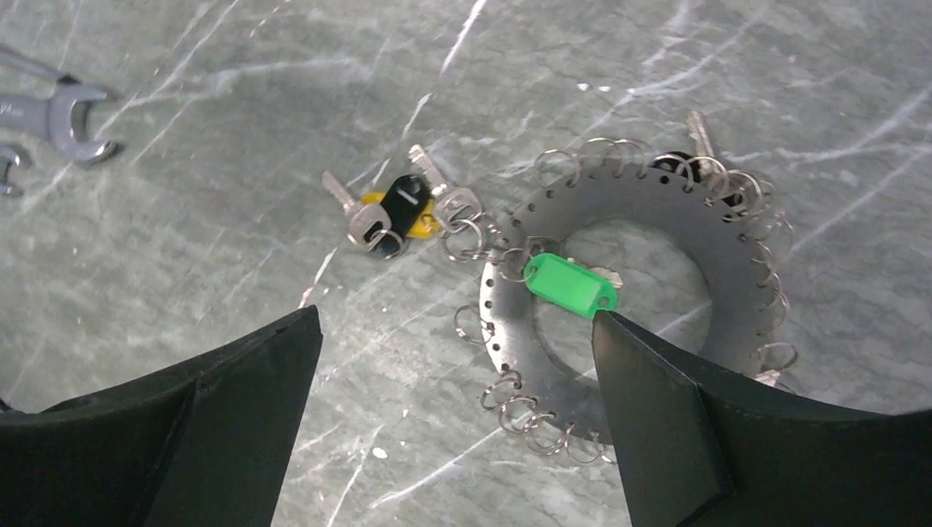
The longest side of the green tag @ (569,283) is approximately 2 inches.
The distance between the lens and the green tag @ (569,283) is 9 inches.
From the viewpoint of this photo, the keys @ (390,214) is 10 inches away.
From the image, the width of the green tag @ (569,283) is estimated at 1 inch.
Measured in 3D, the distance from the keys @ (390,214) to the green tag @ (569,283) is 4 inches.
